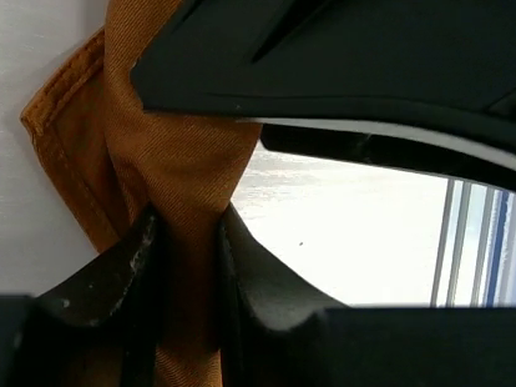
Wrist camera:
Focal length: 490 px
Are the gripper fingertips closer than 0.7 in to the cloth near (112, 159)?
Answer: No
